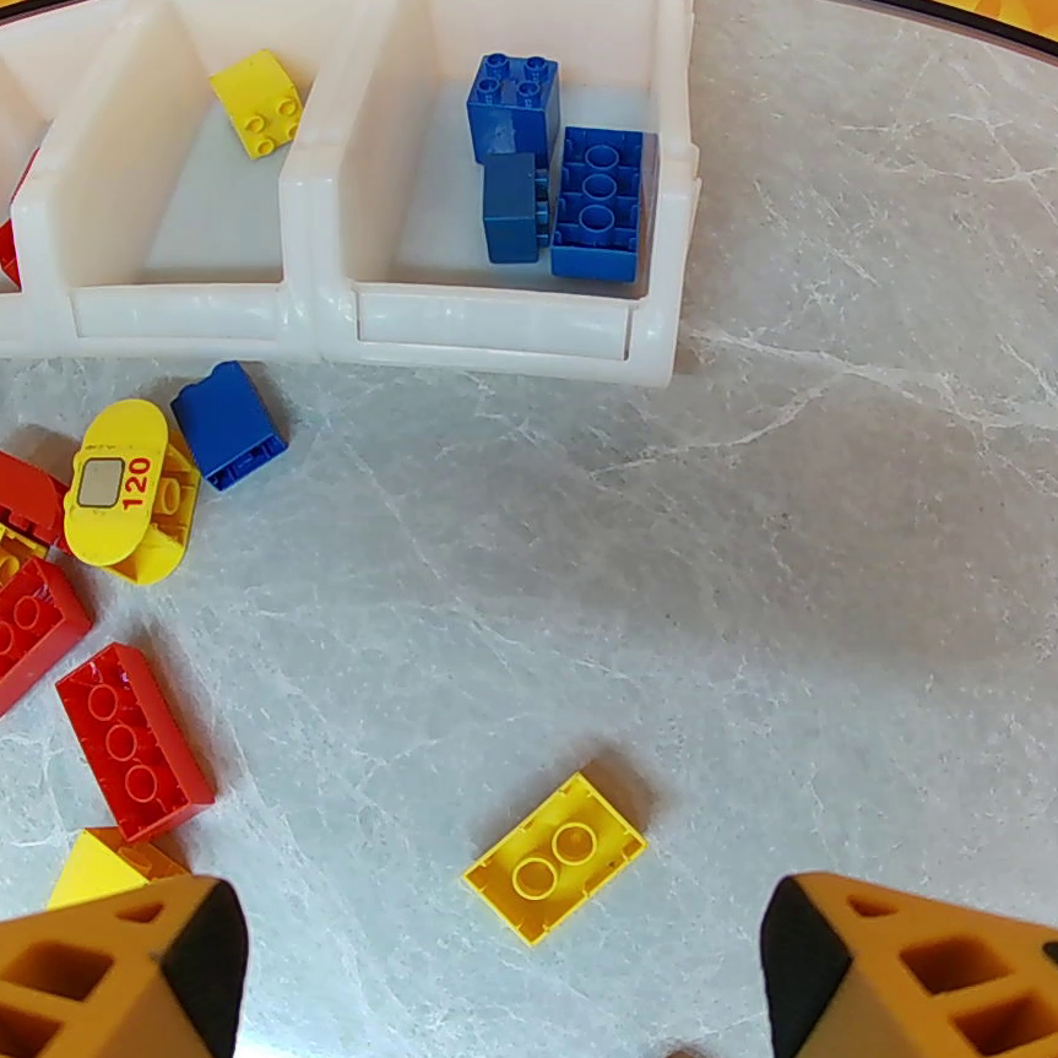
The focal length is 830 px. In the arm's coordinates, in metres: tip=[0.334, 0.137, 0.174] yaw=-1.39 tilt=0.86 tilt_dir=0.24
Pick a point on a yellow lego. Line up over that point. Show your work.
Yellow lego: at (576, 842)
Going straight down, the gripper lands at: (530, 841)
Gap right in the image ≈ 0.014 m
Gap up in the image ≈ -0.001 m
Image right, in the arm's axes = (cos(yaw), sin(yaw)) = (cos(-1.39), sin(-1.39)) = (0.180, -0.984)
Image up, in the arm's axes = (-sin(yaw), cos(yaw)) = (0.984, 0.180)
Move = gap right × image right + gap up × image up = 0.014 × (0.180, -0.984) + (-0.001) × (0.984, 0.180) = (0.002, -0.014) m
Goal = tip + move = (0.334, 0.137) + (0.002, -0.014) = (0.336, 0.123) m
Distance to move = √(0.002² + (-0.014)²) = 0.014 m
Lined up before the move (within 0.02 m)? 0.014 < 0.02, so yes
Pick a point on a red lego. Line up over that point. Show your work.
Red lego: at (135, 747)
Going straight down, the gripper lands at: (530, 841)
Gap right in the image ≈ -0.133 m
Gap up in the image ≈ 0.025 m
Image right, in the arm's axes = (cos(yaw), sin(yaw)) = (cos(-1.39), sin(-1.39)) = (0.180, -0.984)
Image up, in the arm's axes = (-sin(yaw), cos(yaw)) = (0.984, 0.180)
Move = gap right × image right + gap up × image up = -0.133 × (0.180, -0.984) + 0.025 × (0.984, 0.180) = (0.001, 0.135) m
Goal = tip + move = (0.334, 0.137) + (0.001, 0.135) = (0.335, 0.272) m
Distance to move = √(0.001² + 0.135²) = 0.135 m
Lined up before the move (within 0.02 m)? 0.135 ≥ 0.02, so no
